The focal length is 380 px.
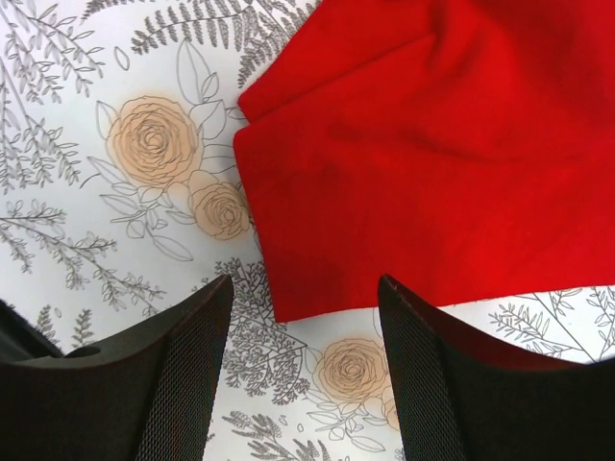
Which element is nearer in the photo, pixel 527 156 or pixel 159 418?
pixel 159 418

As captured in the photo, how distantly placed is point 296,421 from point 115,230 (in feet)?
0.45

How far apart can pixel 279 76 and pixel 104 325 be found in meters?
0.15

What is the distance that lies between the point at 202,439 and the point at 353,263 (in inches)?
3.82

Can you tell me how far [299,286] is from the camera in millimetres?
180

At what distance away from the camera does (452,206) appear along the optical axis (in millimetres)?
169

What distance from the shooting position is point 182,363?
0.09m

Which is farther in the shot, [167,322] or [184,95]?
[184,95]

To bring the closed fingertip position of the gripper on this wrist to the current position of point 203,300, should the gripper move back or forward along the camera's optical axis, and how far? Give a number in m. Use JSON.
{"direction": "back", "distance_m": 0.036}

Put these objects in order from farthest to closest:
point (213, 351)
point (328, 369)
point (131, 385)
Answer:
point (328, 369)
point (213, 351)
point (131, 385)

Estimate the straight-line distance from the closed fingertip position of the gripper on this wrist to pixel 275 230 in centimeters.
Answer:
3.4

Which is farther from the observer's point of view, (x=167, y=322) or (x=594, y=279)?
(x=594, y=279)

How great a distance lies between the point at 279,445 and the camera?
21.0cm

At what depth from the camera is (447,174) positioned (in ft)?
0.54

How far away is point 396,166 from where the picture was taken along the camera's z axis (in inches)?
6.46

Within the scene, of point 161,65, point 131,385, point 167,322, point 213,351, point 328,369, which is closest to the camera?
point 131,385

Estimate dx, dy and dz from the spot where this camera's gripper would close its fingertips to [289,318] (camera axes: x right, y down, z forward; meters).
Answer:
(-0.008, 0.022, 0.036)

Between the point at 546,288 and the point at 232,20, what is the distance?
18.3 centimetres

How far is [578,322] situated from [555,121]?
0.334 feet

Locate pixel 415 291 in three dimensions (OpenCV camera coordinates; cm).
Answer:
(5.1, 2.7, 17.8)

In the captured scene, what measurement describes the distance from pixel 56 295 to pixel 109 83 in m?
0.11

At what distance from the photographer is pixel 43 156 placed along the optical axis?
166 millimetres

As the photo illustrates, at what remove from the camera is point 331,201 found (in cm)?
16.8

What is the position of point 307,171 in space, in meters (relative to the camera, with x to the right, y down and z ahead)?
(0.000, -0.028, 0.165)

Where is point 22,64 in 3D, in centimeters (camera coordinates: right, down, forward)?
(-11.9, -7.1, 15.6)

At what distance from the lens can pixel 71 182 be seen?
0.556 ft

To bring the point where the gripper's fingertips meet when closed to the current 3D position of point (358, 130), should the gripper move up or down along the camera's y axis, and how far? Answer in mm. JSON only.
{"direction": "up", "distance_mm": 64}
